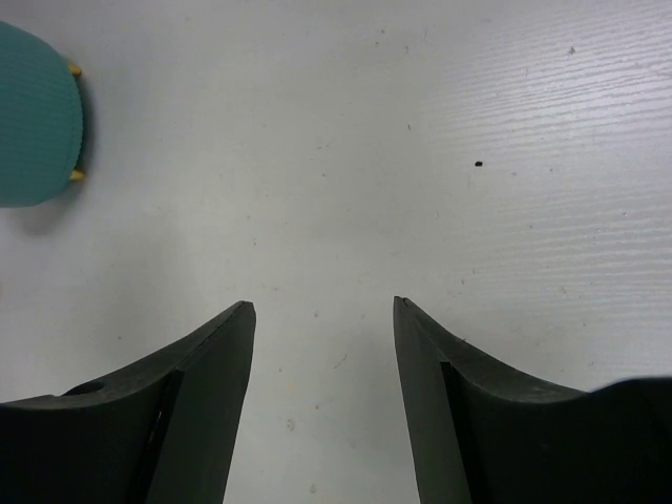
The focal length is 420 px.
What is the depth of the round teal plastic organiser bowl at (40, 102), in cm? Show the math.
True size: about 12.5 cm
Opposite edges: (41, 40), (41, 202)
Size in the image = 202 - 40 = 162 px
Depth = focal length * true size / size in the image = 420 * 12.5 / 162 = 32.4 cm
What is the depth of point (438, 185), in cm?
23.6
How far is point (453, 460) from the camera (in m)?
0.076
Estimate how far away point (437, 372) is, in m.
0.086
